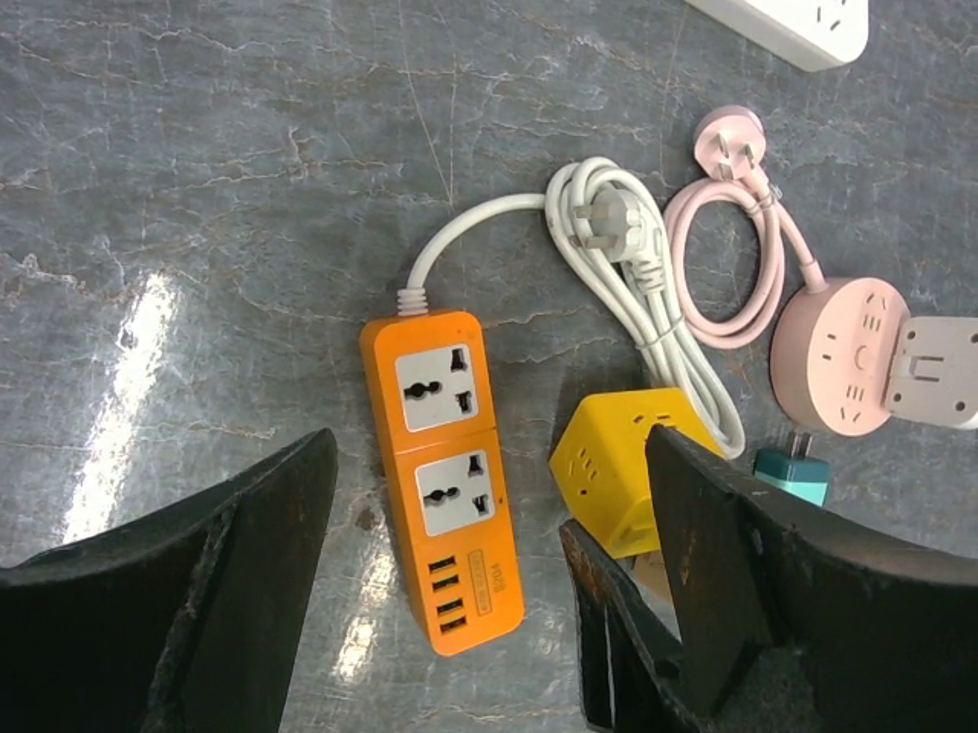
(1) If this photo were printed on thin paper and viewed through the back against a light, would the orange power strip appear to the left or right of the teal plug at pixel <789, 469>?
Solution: right
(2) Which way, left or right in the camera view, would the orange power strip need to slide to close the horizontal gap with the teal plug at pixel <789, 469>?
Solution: right
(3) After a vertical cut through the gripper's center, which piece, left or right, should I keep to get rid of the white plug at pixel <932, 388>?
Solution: left
